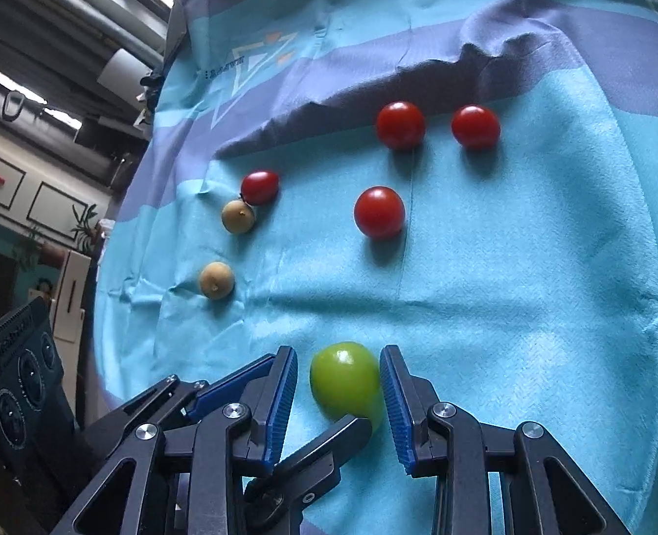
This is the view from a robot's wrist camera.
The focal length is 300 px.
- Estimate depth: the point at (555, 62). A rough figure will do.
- 10 centimeters
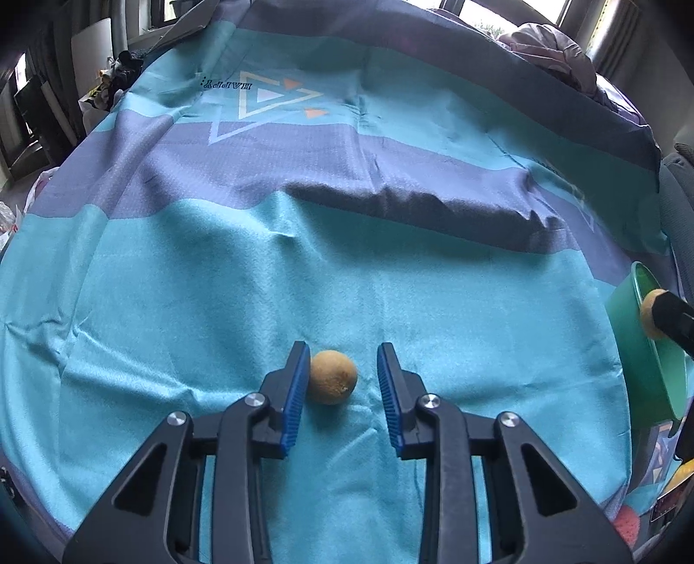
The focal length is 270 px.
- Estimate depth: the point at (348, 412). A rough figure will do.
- 13 centimeters
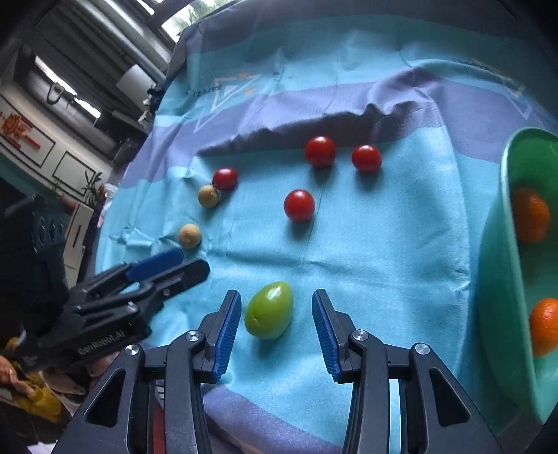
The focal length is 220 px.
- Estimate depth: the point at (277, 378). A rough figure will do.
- 14 centimeters
